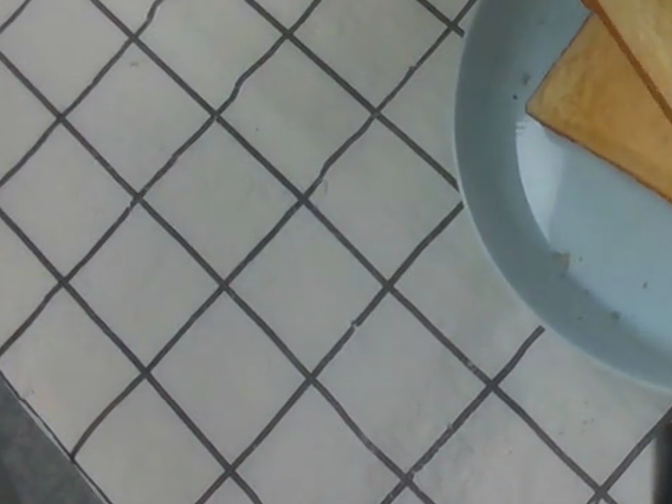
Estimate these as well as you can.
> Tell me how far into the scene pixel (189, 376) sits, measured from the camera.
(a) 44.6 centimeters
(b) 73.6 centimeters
(a)
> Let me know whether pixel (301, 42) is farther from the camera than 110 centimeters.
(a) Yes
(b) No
(b)
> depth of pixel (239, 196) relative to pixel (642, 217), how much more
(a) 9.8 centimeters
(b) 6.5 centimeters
(b)
